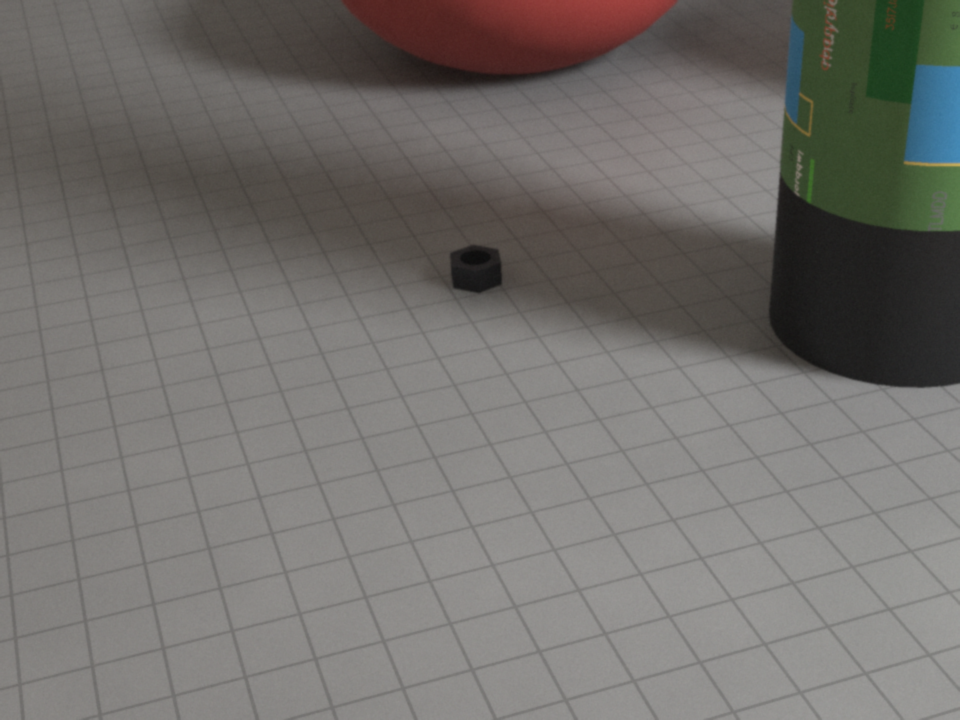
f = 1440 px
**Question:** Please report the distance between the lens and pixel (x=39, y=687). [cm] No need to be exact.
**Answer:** Approximately 26cm.

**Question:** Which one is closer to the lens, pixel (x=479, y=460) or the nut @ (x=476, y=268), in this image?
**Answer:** Pixel (x=479, y=460).

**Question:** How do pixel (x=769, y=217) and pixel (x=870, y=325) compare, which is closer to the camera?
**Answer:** Pixel (x=870, y=325).

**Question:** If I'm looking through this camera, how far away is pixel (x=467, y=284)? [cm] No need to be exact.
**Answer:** Approximately 37cm.

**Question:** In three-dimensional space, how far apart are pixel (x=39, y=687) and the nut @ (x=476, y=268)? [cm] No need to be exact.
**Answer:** Approximately 16cm.

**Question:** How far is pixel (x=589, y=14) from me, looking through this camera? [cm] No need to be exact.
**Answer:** Approximately 46cm.

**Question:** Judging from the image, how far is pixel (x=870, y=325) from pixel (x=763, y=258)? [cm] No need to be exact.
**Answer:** Approximately 6cm.

